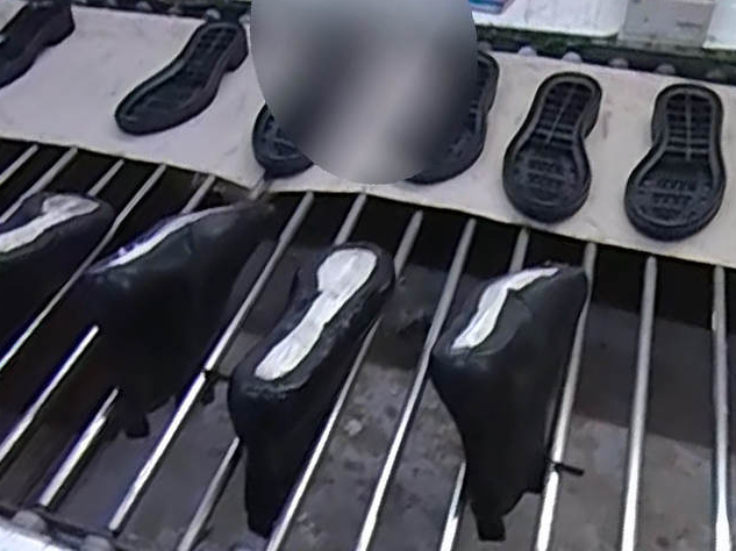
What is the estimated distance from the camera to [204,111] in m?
1.021

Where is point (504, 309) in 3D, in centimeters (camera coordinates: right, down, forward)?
(10.4, 2.6, 64.1)

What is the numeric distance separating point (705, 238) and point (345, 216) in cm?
35.0

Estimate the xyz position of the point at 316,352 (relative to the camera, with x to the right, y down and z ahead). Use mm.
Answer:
(-38, 57, 607)

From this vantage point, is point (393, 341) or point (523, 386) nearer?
point (523, 386)

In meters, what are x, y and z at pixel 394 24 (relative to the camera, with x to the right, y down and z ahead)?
(0.034, -0.322, 1.067)

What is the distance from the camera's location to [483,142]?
3.076ft

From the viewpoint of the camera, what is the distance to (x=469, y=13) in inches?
44.95

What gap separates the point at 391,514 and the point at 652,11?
2.311 feet

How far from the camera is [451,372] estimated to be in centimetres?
56.4

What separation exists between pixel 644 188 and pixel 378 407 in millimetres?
357

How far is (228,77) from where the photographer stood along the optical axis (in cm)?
107.6

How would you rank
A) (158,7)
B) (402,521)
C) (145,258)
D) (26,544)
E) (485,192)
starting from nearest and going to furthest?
1. (26,544)
2. (145,258)
3. (402,521)
4. (485,192)
5. (158,7)

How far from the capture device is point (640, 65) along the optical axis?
1080 millimetres

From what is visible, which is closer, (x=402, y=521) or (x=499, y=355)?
(x=499, y=355)

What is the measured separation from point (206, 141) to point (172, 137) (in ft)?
0.138

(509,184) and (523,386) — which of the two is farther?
(509,184)

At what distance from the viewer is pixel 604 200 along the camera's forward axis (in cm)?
85.1

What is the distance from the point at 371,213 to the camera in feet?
2.807

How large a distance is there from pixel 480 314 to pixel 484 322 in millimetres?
19

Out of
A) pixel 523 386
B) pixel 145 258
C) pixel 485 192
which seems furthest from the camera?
pixel 485 192

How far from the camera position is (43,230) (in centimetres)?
73.3

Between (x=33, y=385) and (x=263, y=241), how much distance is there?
255 millimetres
